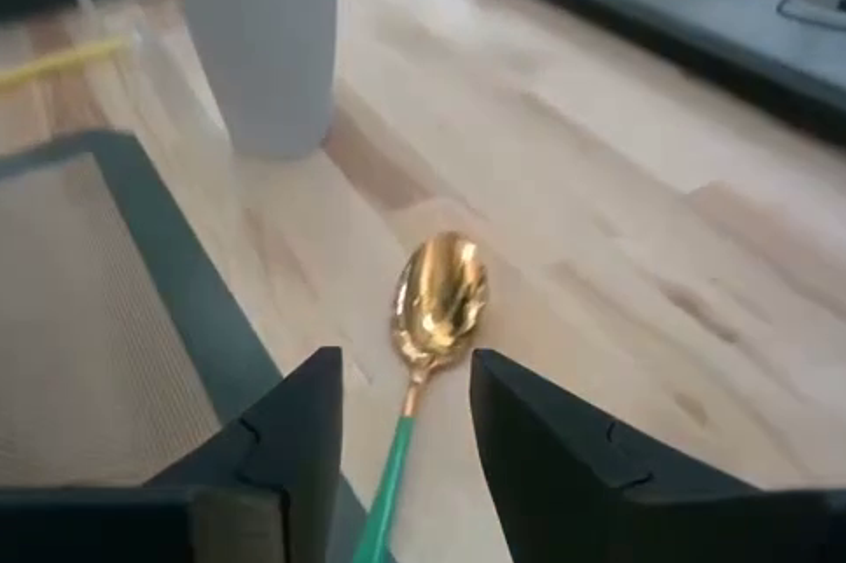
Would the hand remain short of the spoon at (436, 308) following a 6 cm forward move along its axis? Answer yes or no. Yes.
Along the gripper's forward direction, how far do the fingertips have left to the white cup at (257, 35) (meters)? 0.164 m.
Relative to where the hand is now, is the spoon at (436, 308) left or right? Right.
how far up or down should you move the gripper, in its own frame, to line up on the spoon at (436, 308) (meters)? 0.030 m down.
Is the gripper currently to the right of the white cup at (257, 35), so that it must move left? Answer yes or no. Yes.
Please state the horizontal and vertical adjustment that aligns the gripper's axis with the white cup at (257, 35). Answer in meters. 0.052 m left / 0.066 m up.
